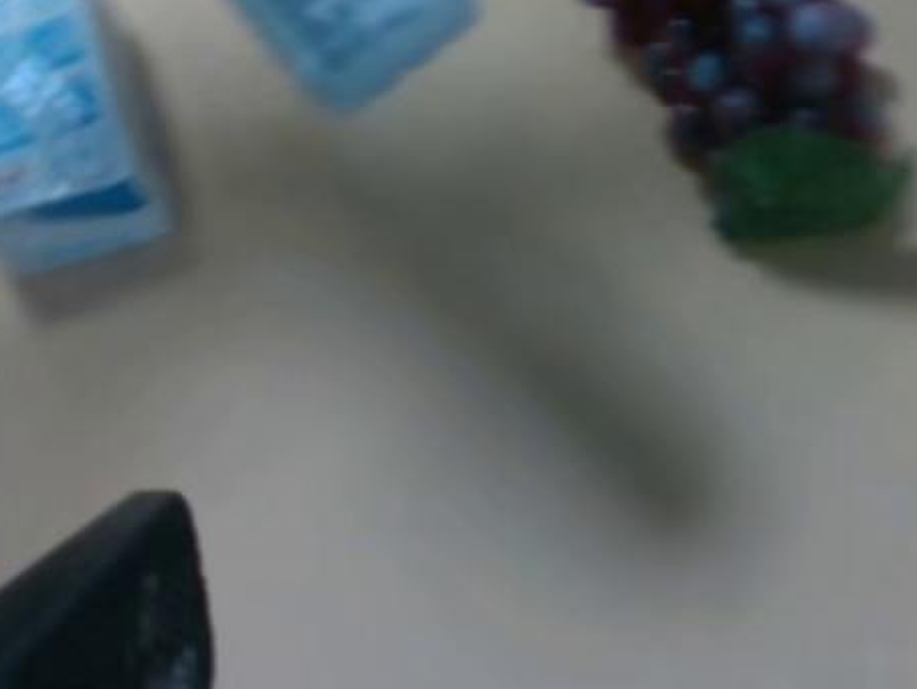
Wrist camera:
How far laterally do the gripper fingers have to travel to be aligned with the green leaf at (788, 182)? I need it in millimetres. 56 millimetres right
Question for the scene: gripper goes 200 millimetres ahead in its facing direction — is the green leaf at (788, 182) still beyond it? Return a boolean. True
